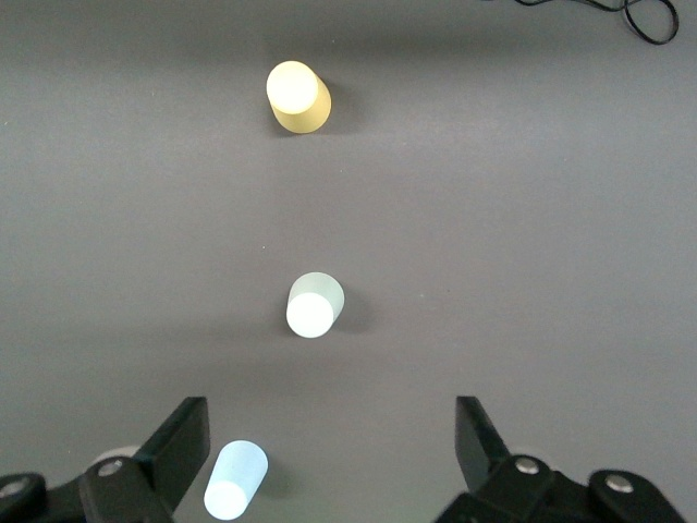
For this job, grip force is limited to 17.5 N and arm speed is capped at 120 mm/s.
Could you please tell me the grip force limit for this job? 17.5 N
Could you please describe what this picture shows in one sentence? Three cup-like objects, one yellow, one pale green and one light blue, sit on a plain grey surface, with two black gripper fingers at the bottom and part of a black cable at the top right.
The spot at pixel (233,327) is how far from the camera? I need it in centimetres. 59.7cm
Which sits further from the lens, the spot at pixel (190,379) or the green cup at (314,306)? the spot at pixel (190,379)
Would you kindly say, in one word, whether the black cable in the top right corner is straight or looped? Looped
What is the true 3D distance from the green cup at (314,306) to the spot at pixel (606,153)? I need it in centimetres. 43.0cm
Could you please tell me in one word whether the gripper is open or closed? Open
